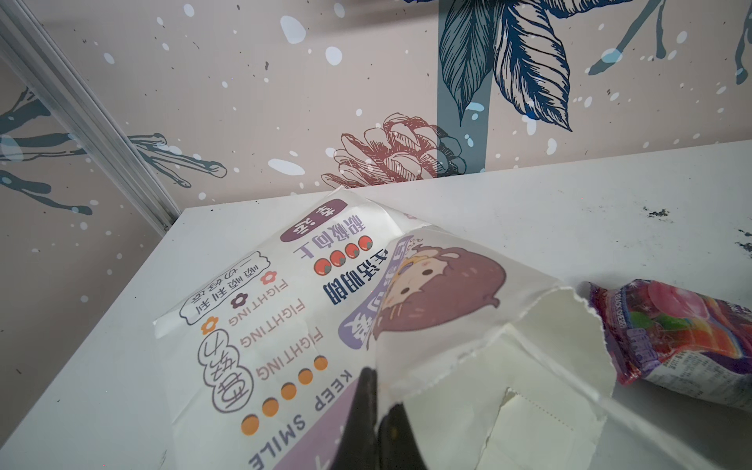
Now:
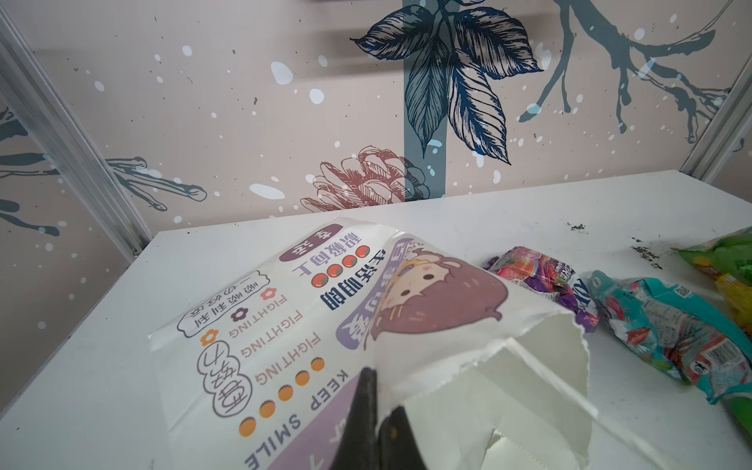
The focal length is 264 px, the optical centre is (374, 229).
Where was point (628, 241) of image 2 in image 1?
[733, 235]
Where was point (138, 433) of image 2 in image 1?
[154, 420]
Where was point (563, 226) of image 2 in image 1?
[637, 211]
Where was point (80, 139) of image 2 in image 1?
[101, 117]
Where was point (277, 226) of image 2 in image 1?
[297, 205]
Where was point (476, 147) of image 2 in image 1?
[527, 110]
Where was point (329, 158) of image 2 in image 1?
[351, 129]
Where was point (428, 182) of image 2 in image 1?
[465, 154]
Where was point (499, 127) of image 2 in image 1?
[561, 83]
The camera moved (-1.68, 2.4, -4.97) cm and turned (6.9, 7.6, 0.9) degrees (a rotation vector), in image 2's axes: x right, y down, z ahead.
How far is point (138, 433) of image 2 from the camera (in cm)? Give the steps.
Match in image 1: (154, 420)
Lens distortion: small, but non-square pixels can throw off triangulation
Depth ~ 25.8 cm
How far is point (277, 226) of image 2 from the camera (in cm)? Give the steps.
Match in image 1: (297, 205)
Lens distortion: small
Without the rotation = (297, 205) rotated by (-6.9, -7.6, -0.9) degrees = (257, 238)
Parallax in x = 257 - 277 = -20 px
Pixels from centre = 257 - 374 = -117 px
Depth = (focal length * move right - pixels from centre * move ahead) / parallax = (264 * (-1.68) - (-117) * (-4.97)) / (-20) = (-443.52 - 581.49) / (-20) = -1025.01 / (-20) = 51.3 cm
